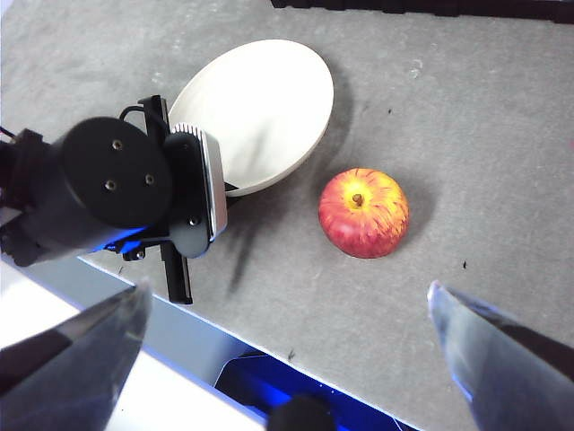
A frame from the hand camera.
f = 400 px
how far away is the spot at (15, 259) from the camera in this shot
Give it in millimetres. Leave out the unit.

237

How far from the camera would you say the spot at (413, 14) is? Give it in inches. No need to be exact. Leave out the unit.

17

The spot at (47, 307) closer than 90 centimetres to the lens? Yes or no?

yes

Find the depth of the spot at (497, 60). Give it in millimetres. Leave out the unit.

377

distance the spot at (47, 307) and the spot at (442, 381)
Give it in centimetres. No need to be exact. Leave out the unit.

42

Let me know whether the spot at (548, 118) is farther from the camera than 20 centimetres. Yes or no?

yes

